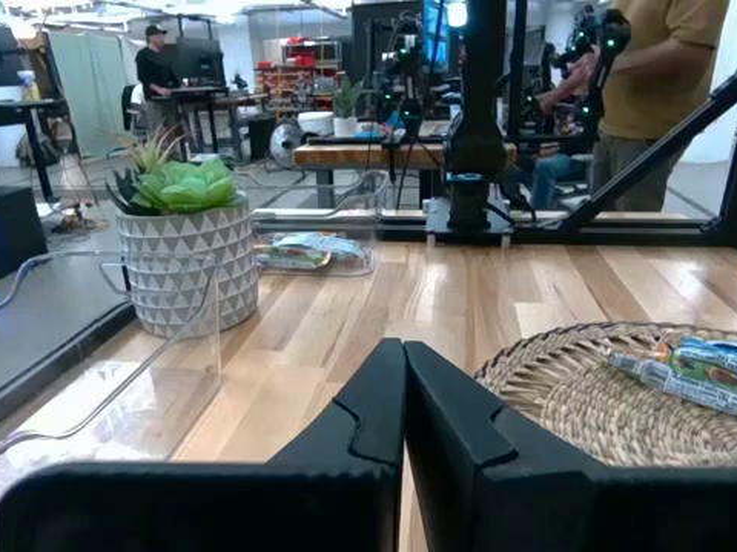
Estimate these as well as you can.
Question: Camera-to-spot at pixel (244, 327) range in inches? A rough figure will do. Number only.
Answer: 20

Question: camera to the spot at pixel (708, 394) longer than camera to the spot at pixel (728, 221)? Yes or no?
Answer: No.

Question: The spot at pixel (80, 62) or the spot at pixel (106, 341), which one's closer?
Answer: spot at pixel (106, 341)

Question: The spot at pixel (651, 465) and the spot at pixel (707, 124): which is further from the camera?
Answer: spot at pixel (707, 124)

Question: Could you work out the distance between the spot at pixel (106, 341) and the spot at pixel (244, 327) in inches? A rough figure will do. Number only.
Answer: 5

